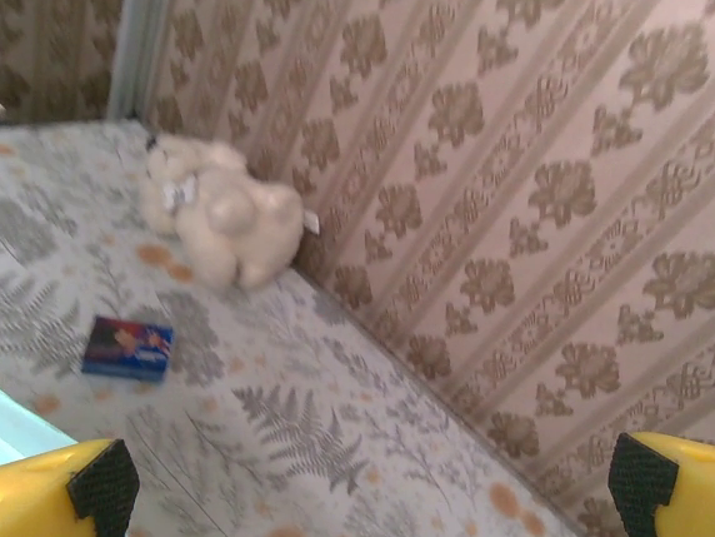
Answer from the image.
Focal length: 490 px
How far into the scene is the point at [695, 35], counting from the camera?
A: 4.8 in B: 7.1 in C: 10.5 in D: 15.6 in
D: 15.6 in
How far into the scene is the point at [166, 417], counting from the camera?
A: 8.7 in B: 17.8 in C: 4.2 in D: 2.1 in
B: 17.8 in
How far into the scene is the point at [673, 26], counting from the camera?
A: 10.7 in B: 15.8 in C: 34.8 in D: 23.4 in
B: 15.8 in
How far into the scene is the point at [214, 99], counting from the camera?
A: 28.9 in B: 17.1 in
A: 28.9 in
How far into the scene is the point at [161, 33], counting from the camera?
A: 43.9 in B: 29.8 in
B: 29.8 in
How far into the scene is the point at [24, 56], counting from the camera?
A: 18.9 in B: 26.5 in
B: 26.5 in
Give me the depth of the point at [36, 245].
A: 14.6 in B: 20.9 in
B: 20.9 in
need distance the point at [214, 99] to the point at [166, 417]
A: 19.0 in B: 36.5 in C: 70.0 in D: 134.4 in
A: 19.0 in
